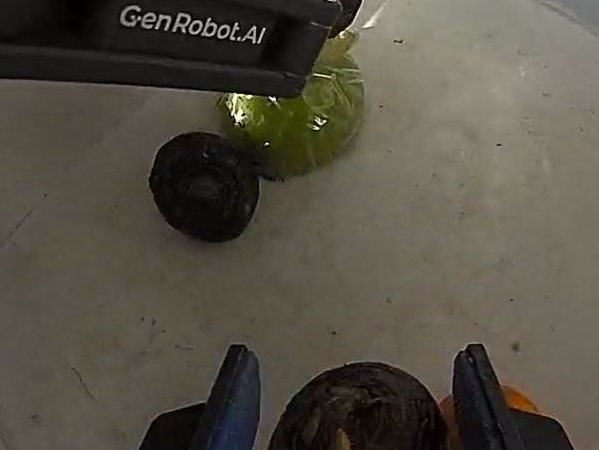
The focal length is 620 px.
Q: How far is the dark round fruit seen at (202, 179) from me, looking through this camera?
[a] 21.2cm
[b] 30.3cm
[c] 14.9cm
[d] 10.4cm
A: a
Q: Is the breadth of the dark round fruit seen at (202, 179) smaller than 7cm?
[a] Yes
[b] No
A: a
